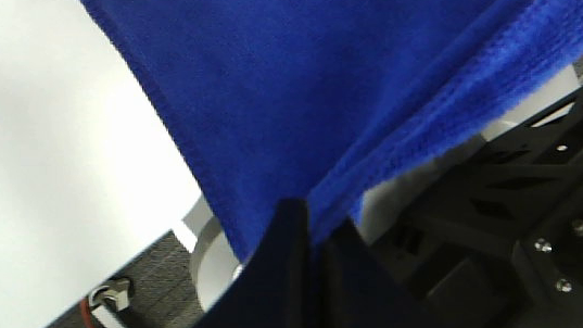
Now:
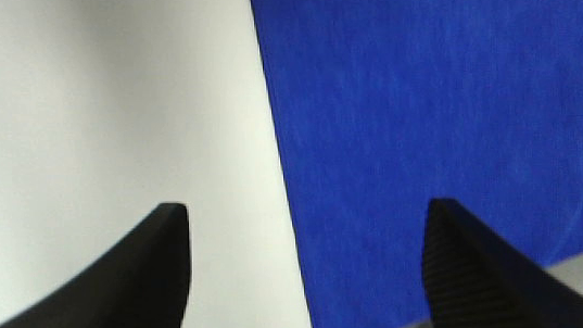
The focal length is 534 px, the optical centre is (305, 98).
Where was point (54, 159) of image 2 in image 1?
out of view
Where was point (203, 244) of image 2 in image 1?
out of view
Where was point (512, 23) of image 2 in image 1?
out of view
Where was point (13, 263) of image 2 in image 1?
out of view
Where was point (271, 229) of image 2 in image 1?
out of view
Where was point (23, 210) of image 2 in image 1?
out of view
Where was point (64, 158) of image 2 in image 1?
out of view
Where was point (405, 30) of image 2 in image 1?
out of view
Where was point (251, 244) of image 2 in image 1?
[41, 21]
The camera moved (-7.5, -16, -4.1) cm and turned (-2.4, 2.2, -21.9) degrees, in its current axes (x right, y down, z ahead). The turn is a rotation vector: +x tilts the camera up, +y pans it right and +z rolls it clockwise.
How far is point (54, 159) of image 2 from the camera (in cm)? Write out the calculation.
Same point in image 1: out of view, so can't triangulate
Depth ≈ 22.7 cm
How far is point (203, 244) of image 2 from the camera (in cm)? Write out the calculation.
Same point in image 1: out of view, so can't triangulate
Depth ≈ 26.4 cm
